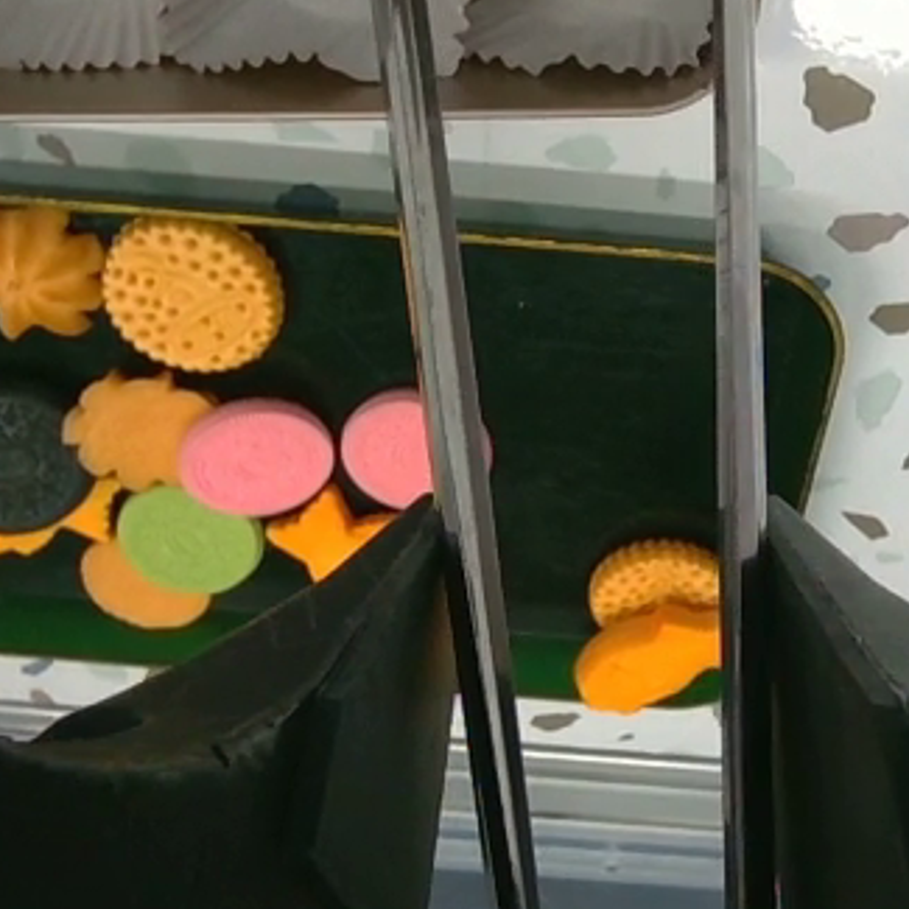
Q1. Does the orange cookie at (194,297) span more than 2 cm in width?
A1. yep

Q2. which way should the orange cookie move sideways to be horizontally centered in the image? one word please.
A2. right

